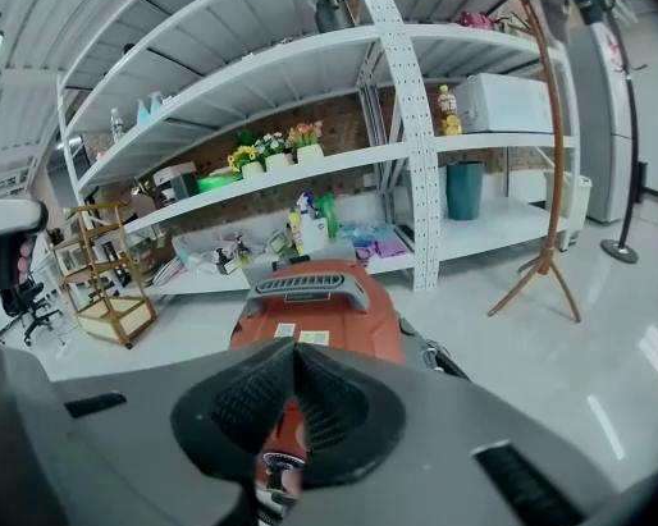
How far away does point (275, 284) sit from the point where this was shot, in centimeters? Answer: I'd say 22.1 cm.
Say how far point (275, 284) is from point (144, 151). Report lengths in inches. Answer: About 54.7 in, straight-line.
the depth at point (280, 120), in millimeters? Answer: Around 1056 mm.
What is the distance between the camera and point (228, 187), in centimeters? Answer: Maybe 65.3 cm.
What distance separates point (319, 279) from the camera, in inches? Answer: I'd say 8.5 in.
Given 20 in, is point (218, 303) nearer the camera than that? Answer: no
